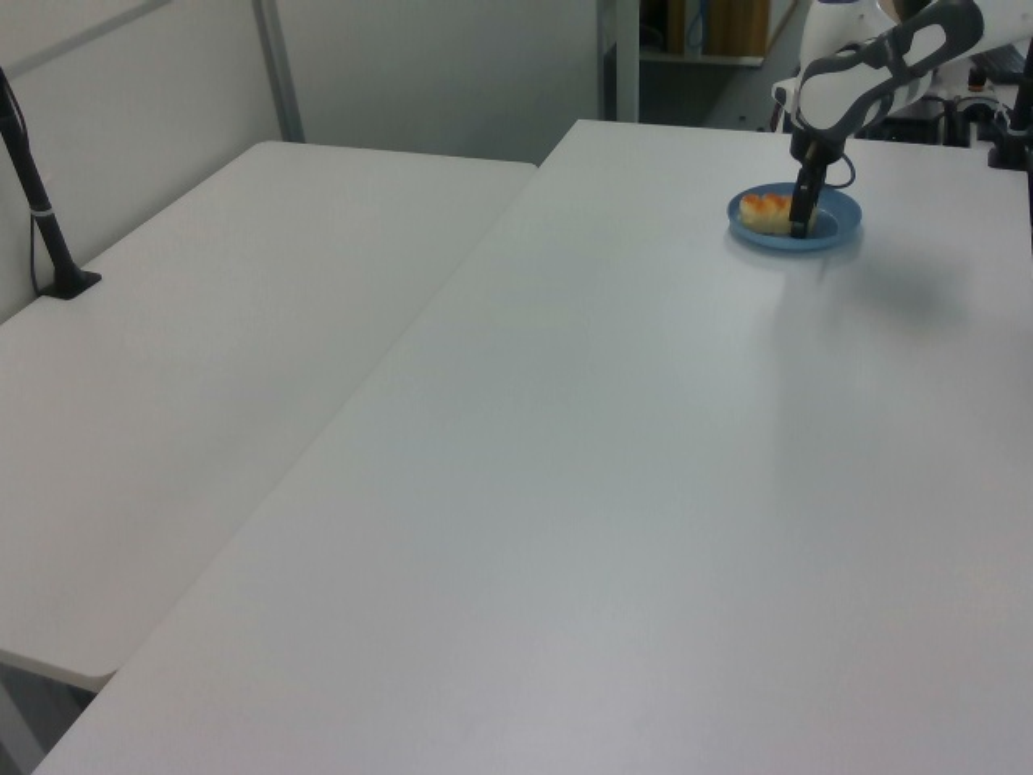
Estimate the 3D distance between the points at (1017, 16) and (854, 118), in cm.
21.0
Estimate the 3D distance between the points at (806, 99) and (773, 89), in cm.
21.0
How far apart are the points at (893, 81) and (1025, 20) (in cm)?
14.6
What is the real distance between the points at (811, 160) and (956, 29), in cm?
34.9
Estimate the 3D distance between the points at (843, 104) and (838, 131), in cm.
4.1
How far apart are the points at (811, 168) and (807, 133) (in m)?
0.051
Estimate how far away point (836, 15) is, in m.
1.242
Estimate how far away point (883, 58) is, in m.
1.125
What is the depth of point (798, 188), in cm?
139.6
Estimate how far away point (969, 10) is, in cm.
103.8
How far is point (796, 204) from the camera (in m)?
1.412
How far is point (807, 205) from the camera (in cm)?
140.6
